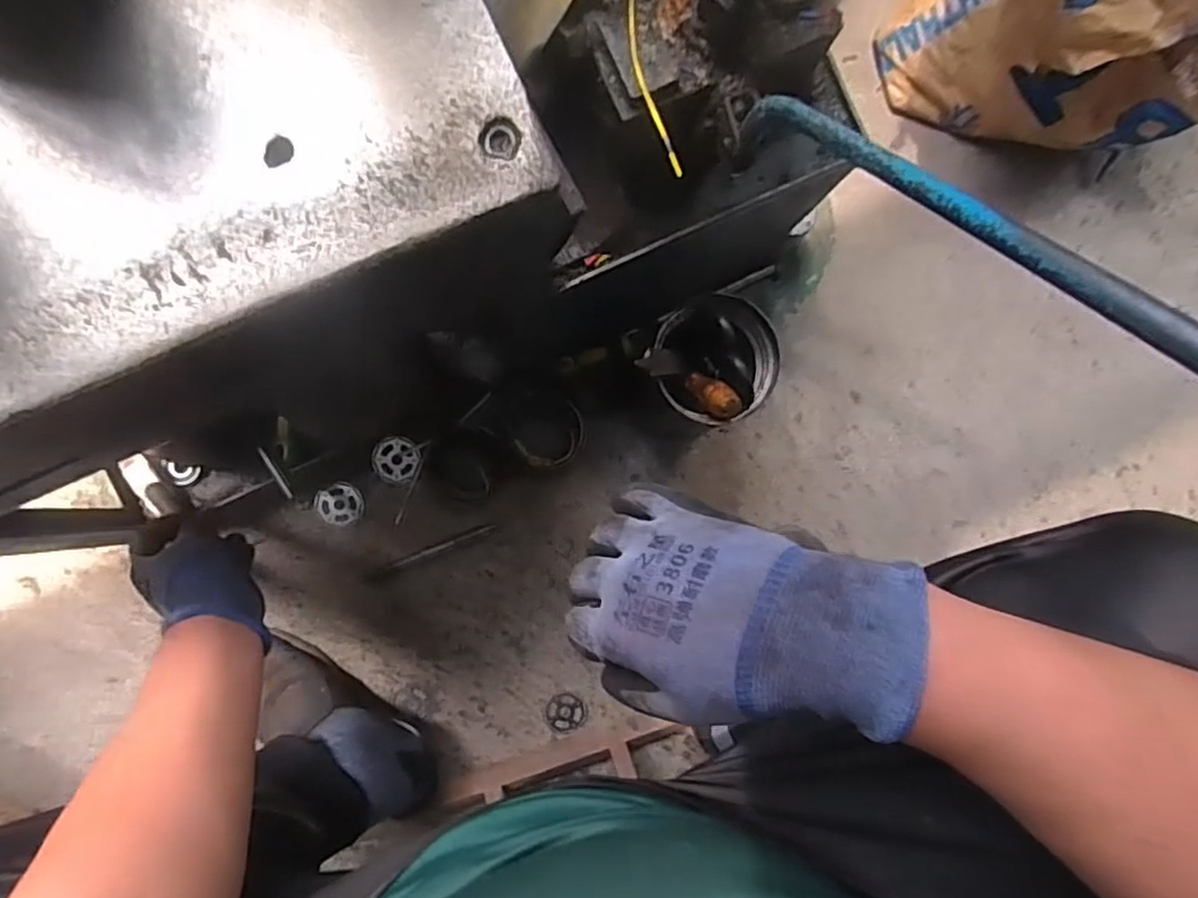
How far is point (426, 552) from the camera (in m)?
0.750
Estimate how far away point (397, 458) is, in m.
0.749
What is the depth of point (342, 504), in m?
0.751
